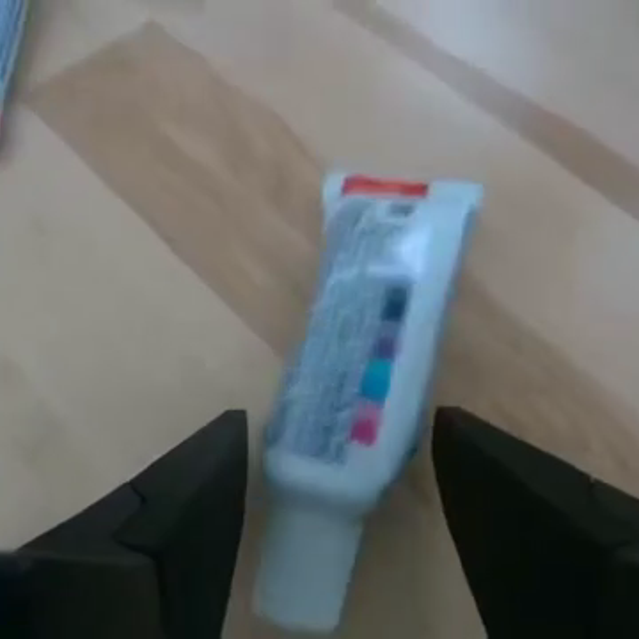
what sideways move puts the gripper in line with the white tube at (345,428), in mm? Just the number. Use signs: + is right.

-2

